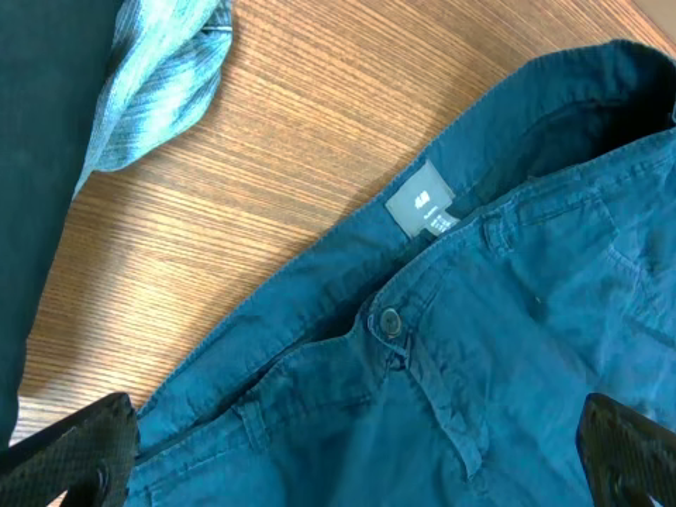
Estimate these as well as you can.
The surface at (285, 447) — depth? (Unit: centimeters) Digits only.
24.3

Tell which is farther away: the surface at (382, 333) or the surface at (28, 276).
surface at (382, 333)

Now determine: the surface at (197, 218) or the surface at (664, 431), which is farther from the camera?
surface at (197, 218)

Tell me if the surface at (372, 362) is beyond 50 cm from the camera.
No.

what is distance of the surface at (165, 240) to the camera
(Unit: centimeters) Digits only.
23.4

